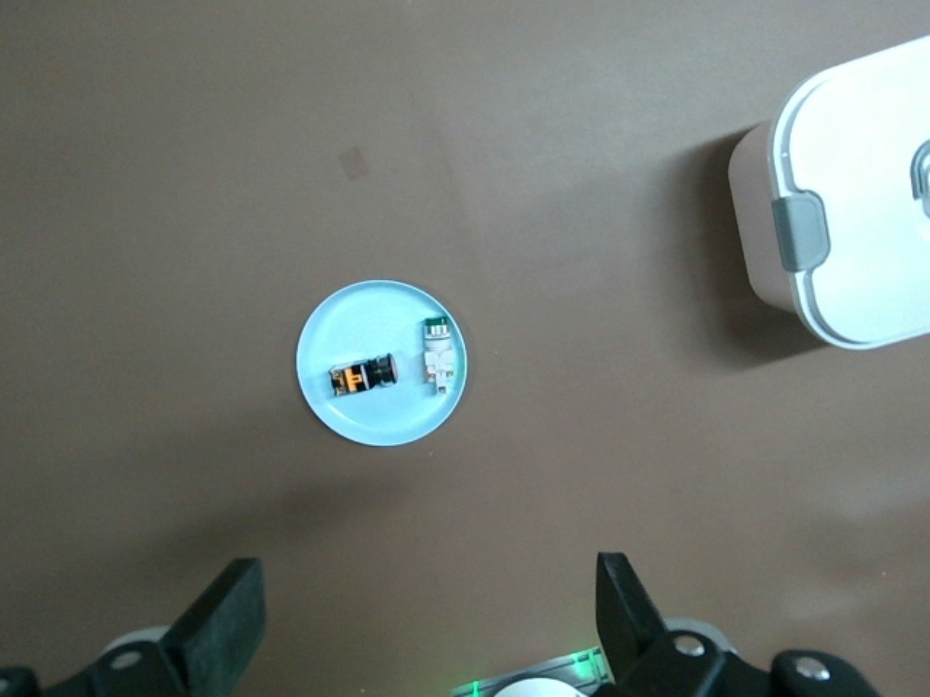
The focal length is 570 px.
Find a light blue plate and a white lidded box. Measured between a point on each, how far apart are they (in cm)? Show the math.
Light blue plate: pixel (381, 312), depth ≈ 61.7 cm
White lidded box: pixel (858, 205), depth ≈ 46.3 cm
Difference in the image plane ≈ 42.6 cm
Depth difference = 61.7 - 46.3 = 15.4 cm
Straight-line distance = √(difference in the image plane² + depth difference²) = √(42.6² + 15.4²) = 45.3 cm
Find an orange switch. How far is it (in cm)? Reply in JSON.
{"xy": [362, 378], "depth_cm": 61.5}
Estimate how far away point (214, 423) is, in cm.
63.5
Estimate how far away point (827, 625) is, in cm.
71.0
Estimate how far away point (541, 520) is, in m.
0.671
